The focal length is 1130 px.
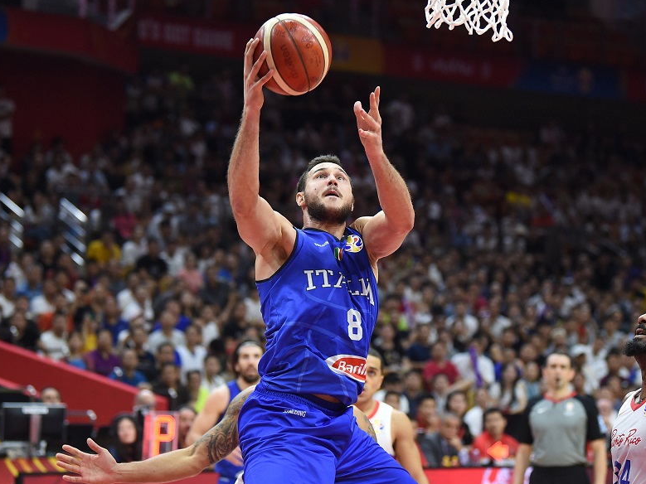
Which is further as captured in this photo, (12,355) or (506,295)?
(506,295)

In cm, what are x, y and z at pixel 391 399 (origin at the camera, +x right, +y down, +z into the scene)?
(65, 151, 1076)

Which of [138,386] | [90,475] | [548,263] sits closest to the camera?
[90,475]

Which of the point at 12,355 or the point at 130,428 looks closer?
the point at 130,428

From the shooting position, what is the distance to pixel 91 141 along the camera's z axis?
20.7 meters

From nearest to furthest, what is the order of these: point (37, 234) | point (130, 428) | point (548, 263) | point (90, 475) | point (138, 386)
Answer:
1. point (90, 475)
2. point (130, 428)
3. point (138, 386)
4. point (37, 234)
5. point (548, 263)

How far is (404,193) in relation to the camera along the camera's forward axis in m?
4.76

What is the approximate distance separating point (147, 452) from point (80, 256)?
8.16 m

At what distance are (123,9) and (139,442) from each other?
12349 mm

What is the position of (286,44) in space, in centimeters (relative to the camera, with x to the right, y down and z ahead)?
(-16, -85, 484)

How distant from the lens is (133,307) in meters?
14.2

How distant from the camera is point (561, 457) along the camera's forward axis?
813 cm

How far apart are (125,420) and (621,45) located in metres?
18.9

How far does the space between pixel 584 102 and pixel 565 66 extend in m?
3.93

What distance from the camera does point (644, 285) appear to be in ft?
66.5

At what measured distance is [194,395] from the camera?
473 inches

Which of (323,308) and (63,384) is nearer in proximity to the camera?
(323,308)

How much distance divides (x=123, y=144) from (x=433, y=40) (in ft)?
23.4

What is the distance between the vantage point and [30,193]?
1685 centimetres

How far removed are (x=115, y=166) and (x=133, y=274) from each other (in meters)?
4.56

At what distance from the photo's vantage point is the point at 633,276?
68.5ft

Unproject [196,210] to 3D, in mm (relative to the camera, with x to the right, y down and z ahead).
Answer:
(-1944, -492, 17448)

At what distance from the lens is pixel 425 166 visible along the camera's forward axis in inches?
870
